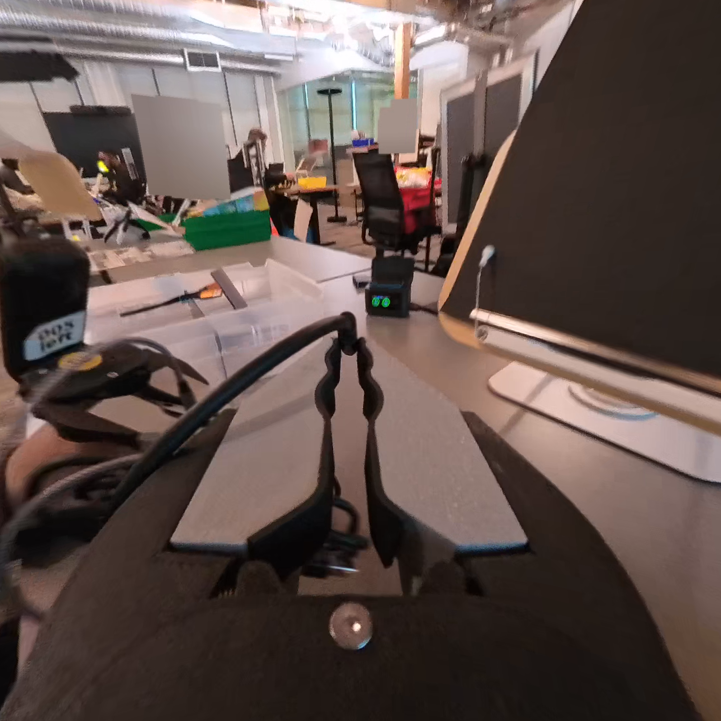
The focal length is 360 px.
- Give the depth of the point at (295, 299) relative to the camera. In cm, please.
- 44.2 centimetres
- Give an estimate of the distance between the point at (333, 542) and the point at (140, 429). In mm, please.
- 142 millimetres
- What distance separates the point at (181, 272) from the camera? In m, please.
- 0.974 metres
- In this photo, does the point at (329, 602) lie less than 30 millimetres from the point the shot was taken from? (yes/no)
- no
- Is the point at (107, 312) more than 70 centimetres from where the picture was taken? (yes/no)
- no
